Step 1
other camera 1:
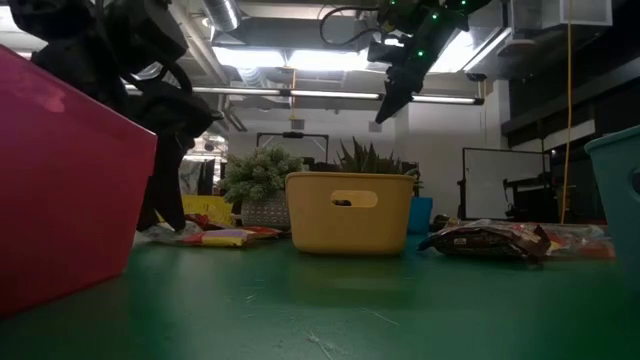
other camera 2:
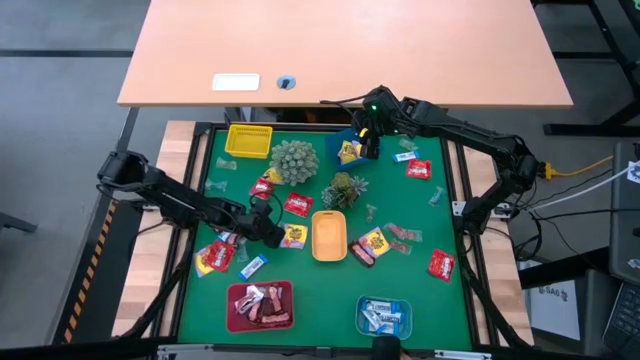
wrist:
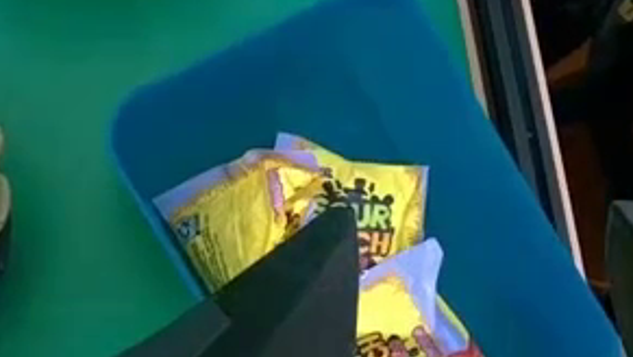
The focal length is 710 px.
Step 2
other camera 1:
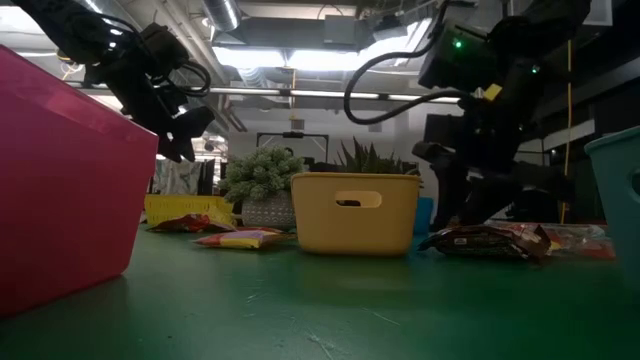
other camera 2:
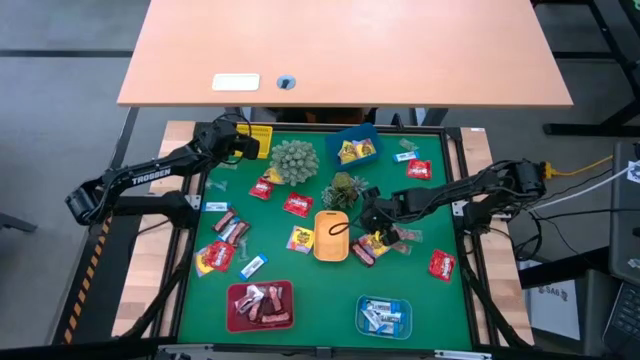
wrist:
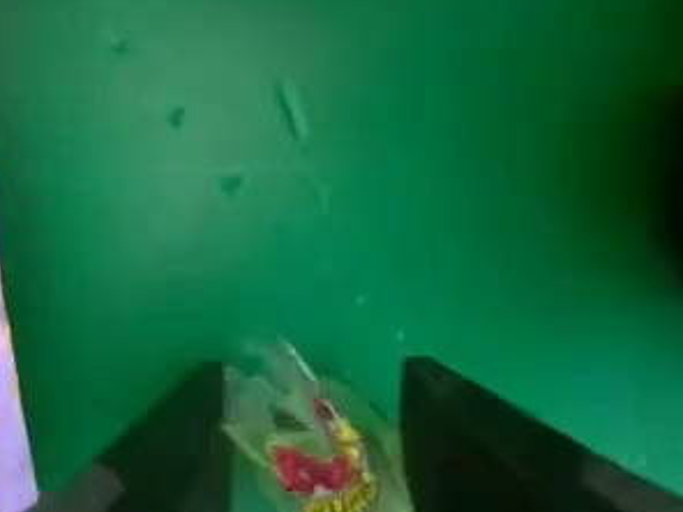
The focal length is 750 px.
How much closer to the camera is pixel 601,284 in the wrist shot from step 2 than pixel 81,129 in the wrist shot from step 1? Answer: 15.1 cm
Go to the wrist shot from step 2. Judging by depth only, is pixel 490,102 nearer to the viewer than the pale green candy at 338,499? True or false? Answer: false
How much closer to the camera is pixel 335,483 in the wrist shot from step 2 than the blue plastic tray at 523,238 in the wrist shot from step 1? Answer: 19.2 cm
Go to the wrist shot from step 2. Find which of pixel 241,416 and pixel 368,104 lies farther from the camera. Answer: pixel 368,104
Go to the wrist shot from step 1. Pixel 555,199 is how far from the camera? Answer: roughly 33.0 cm
